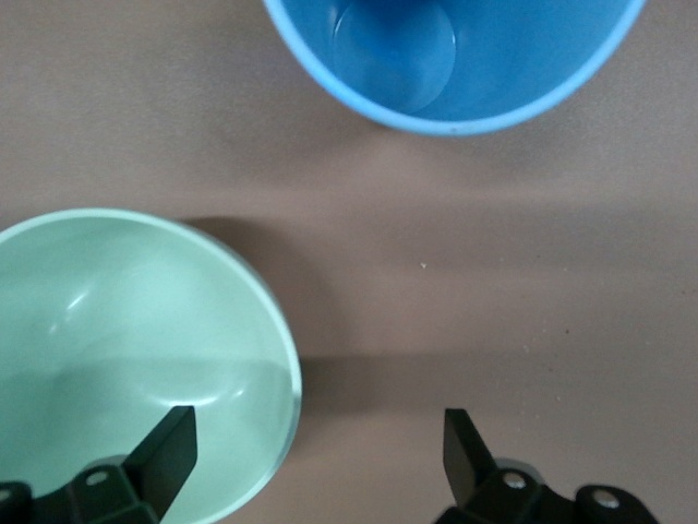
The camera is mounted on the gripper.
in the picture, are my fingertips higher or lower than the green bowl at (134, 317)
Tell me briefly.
The fingertips are lower in the picture.
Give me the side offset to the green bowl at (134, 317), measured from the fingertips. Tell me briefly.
Estimate: 9.3 cm left.
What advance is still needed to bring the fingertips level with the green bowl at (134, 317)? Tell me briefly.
Close to 4.2 cm.
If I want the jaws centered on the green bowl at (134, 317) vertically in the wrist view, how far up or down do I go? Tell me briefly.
Around 3.0 cm up, I think.
